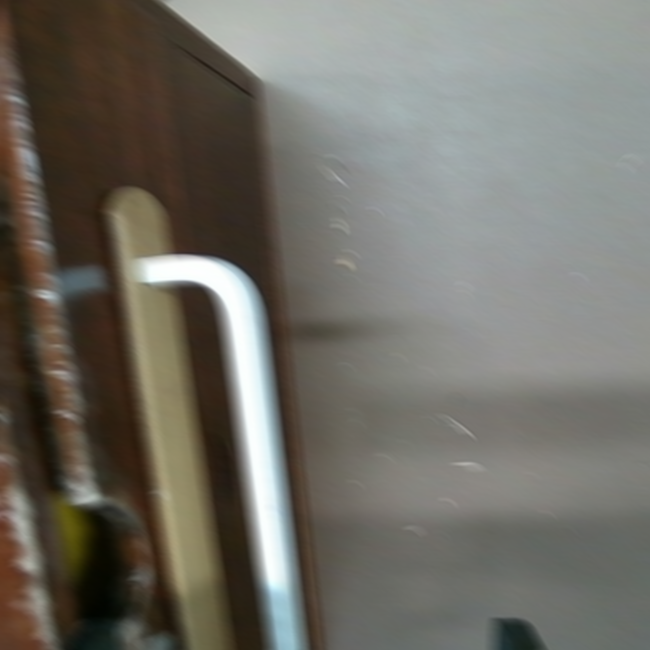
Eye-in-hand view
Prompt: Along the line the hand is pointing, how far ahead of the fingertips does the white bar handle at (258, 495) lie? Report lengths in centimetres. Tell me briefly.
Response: Something like 2.9 cm.

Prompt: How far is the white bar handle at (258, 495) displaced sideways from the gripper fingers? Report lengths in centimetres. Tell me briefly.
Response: Should be 1.7 cm to the left.

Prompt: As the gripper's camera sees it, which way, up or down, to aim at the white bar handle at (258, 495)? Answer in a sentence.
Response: Go up.

